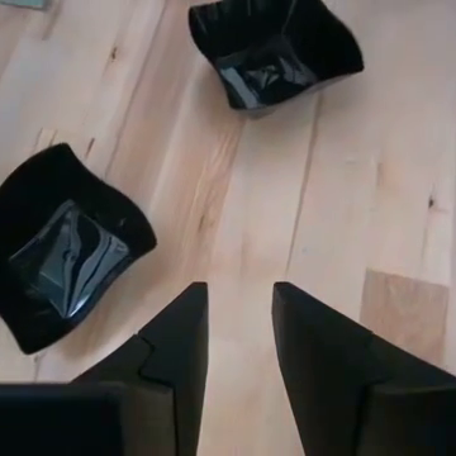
How far are the fingers' ends from the wavy square plate @ (48, 247), in mm? A rough figure will do.
It measures 168 millimeters.

